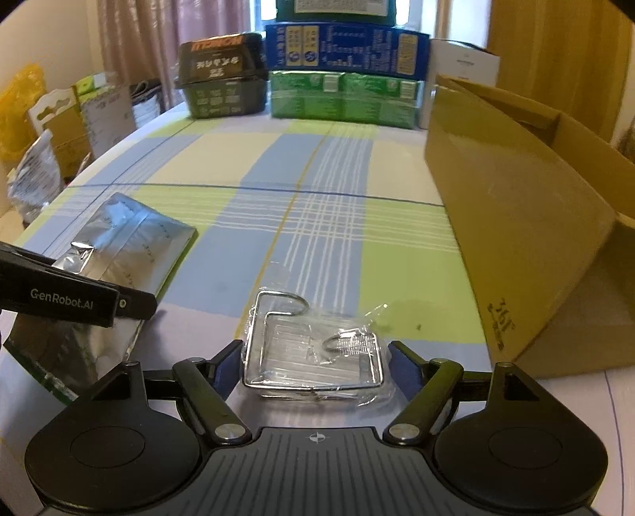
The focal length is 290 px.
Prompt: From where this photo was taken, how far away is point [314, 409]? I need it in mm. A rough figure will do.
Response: roughly 141 millimetres

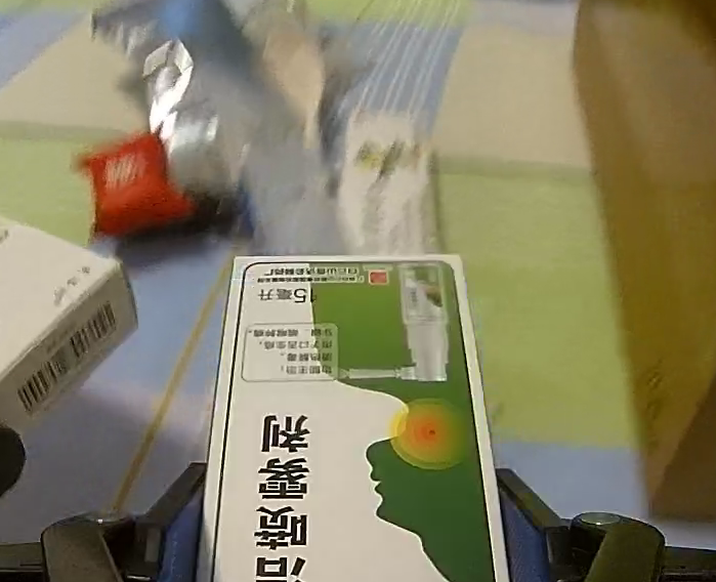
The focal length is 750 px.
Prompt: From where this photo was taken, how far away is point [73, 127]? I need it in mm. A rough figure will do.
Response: roughly 431 millimetres

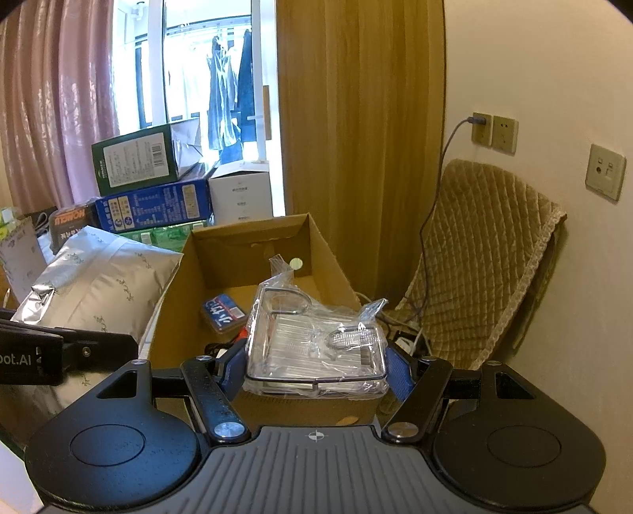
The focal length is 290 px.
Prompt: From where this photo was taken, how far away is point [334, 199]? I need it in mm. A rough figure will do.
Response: roughly 856 millimetres

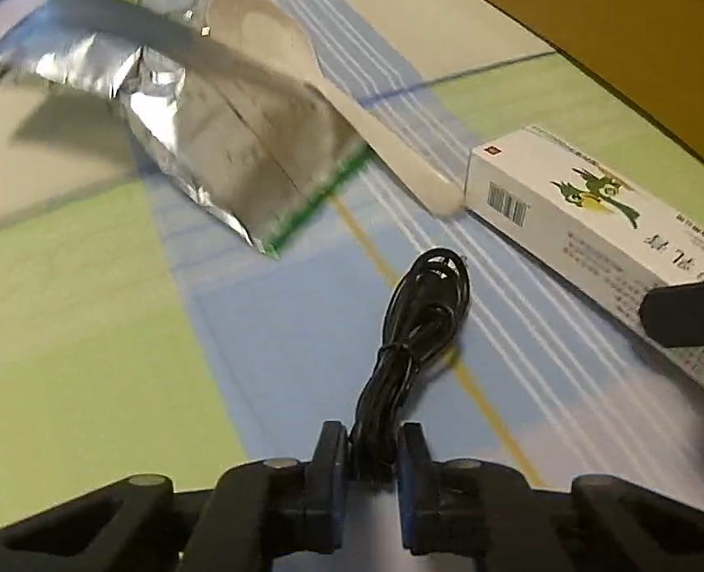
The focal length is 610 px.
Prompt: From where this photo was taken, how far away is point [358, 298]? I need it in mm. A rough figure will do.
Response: roughly 213 millimetres

